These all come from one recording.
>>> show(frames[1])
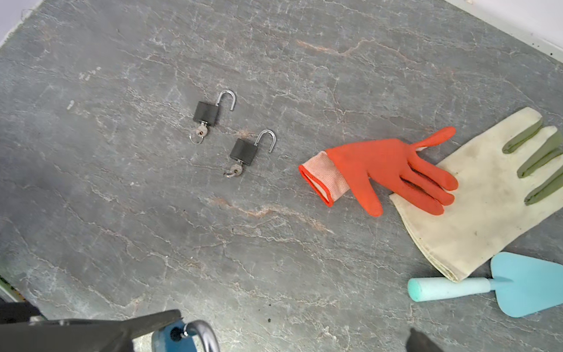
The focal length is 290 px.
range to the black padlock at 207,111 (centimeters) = 42.6
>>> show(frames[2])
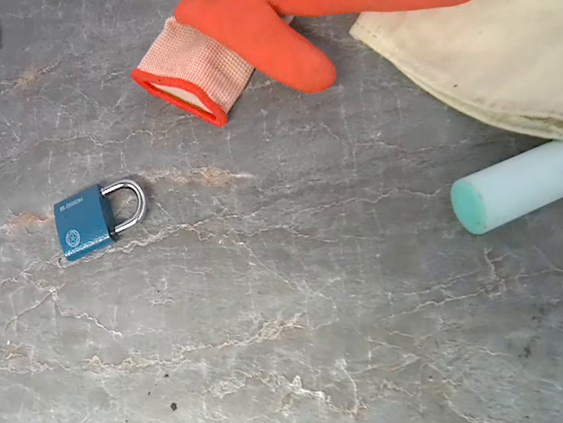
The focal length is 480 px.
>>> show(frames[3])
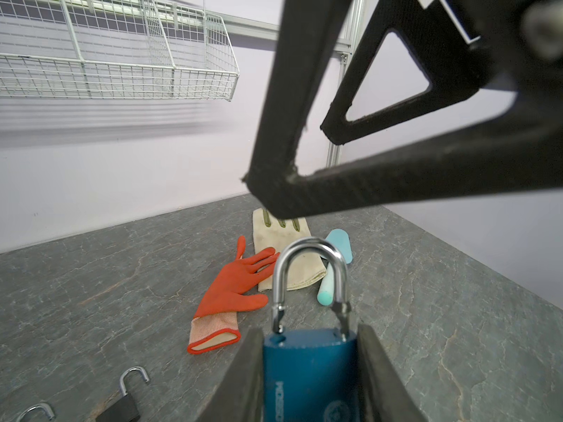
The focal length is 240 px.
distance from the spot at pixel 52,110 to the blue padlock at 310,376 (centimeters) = 60.9
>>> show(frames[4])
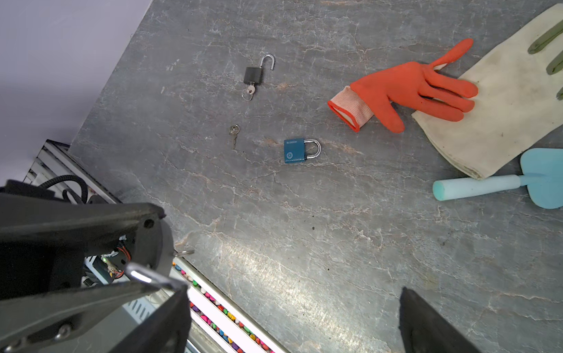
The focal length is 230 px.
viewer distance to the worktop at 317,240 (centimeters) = 35.9
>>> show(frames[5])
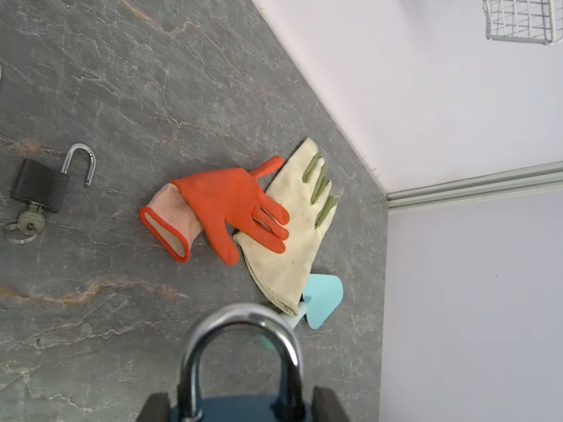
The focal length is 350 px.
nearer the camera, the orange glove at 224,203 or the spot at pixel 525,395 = orange glove at 224,203
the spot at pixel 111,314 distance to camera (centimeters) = 27.3
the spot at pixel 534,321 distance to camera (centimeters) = 67.2
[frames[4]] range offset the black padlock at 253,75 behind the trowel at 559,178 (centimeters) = 16.7
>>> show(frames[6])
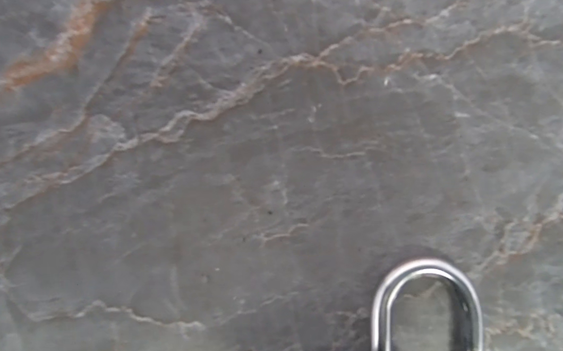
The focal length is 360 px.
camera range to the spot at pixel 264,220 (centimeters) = 10.1
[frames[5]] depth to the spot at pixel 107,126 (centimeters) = 29.4
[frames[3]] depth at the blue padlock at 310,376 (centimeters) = 8.3
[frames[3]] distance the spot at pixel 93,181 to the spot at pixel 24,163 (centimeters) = 9.5
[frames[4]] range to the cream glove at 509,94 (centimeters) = 29.6
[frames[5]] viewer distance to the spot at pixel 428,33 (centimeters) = 57.4
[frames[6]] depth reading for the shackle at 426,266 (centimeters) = 9.6
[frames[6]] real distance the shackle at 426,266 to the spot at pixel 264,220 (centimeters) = 4.8
